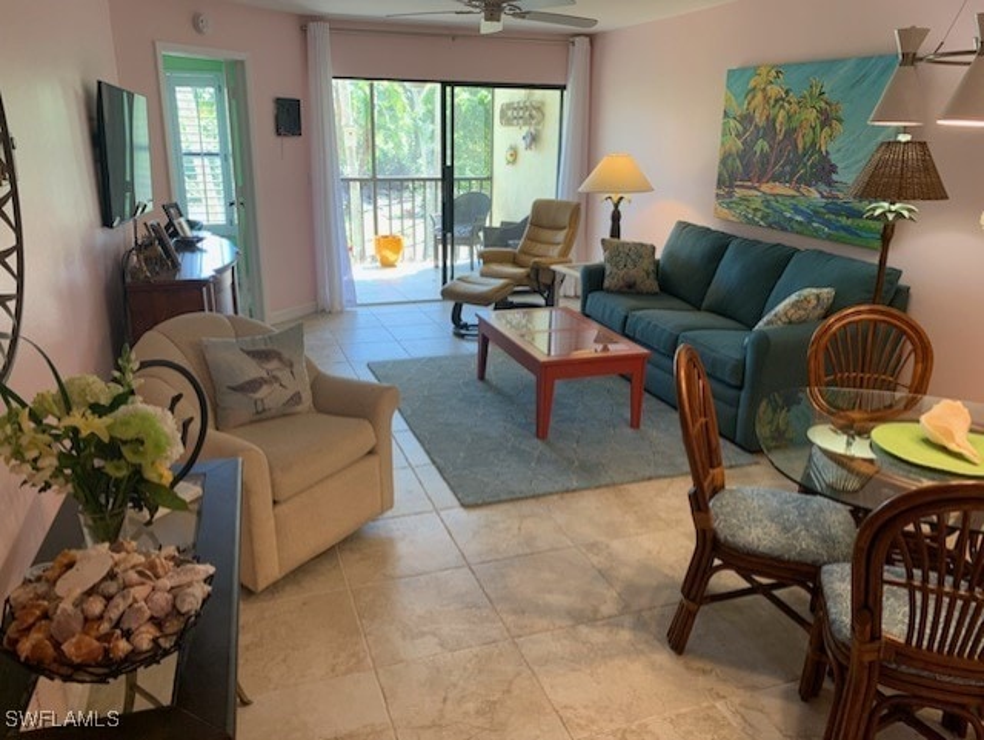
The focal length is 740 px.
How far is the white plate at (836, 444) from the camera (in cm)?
225.2
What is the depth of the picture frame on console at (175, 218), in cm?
474.2
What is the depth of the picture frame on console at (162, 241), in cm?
391.9
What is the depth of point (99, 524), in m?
1.43
